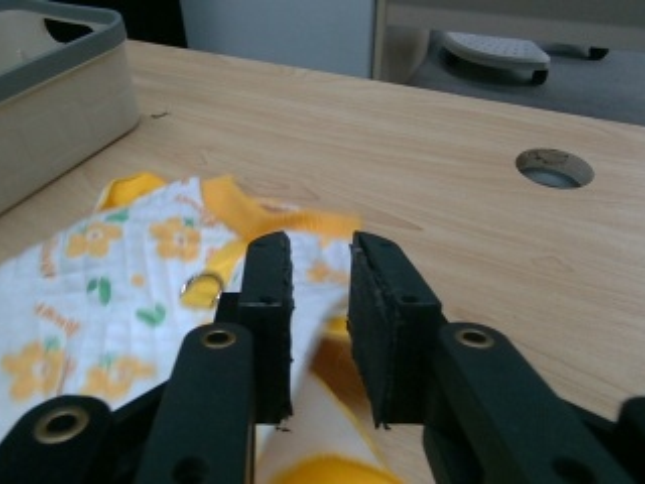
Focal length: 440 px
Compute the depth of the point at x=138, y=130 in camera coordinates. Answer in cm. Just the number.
37.6

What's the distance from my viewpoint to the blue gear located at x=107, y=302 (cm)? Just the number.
Not in frame

